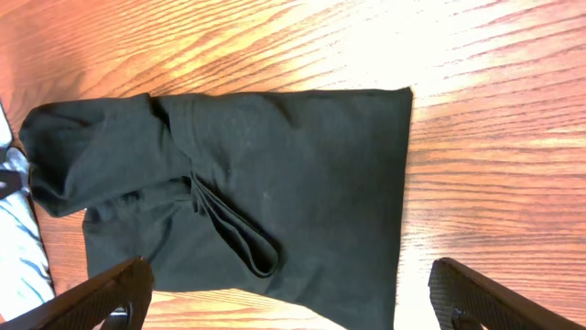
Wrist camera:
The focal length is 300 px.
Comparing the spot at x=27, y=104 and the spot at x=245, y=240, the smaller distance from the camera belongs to the spot at x=245, y=240.
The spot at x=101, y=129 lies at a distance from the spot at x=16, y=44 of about 20 centimeters.
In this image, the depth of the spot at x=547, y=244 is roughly 21 centimeters.
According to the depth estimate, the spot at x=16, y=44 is 37 centimeters from the camera.
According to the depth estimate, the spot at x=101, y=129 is 30 centimeters from the camera.
